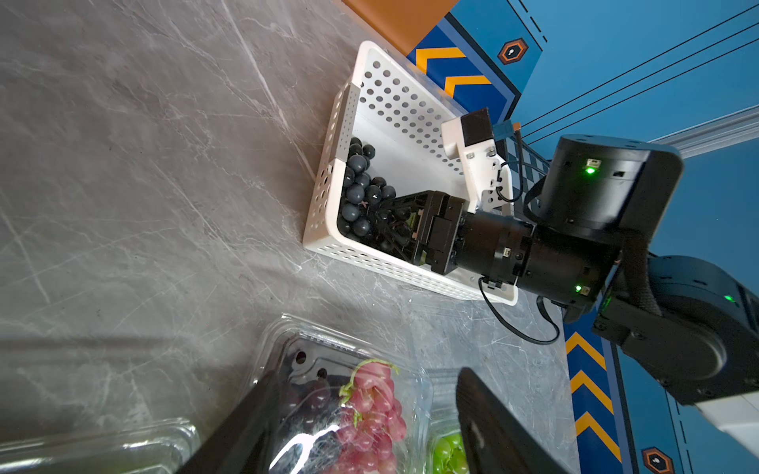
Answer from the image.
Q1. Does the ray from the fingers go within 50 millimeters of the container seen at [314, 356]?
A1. no

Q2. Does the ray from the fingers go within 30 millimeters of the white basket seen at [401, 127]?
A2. no

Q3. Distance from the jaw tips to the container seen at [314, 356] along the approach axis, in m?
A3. Along where the gripper points, the separation between its tips and the container seen at [314, 356] is 0.068 meters.

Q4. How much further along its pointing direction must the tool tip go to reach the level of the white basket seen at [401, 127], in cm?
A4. The forward distance from the fingertips along the tool axis to the white basket seen at [401, 127] is 33.4 centimeters.

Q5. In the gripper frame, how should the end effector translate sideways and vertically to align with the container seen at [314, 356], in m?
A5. In the end effector's frame, pointing the fingers straight at the container seen at [314, 356] calls for a shift of 0.040 meters to the left and 0.069 meters down.

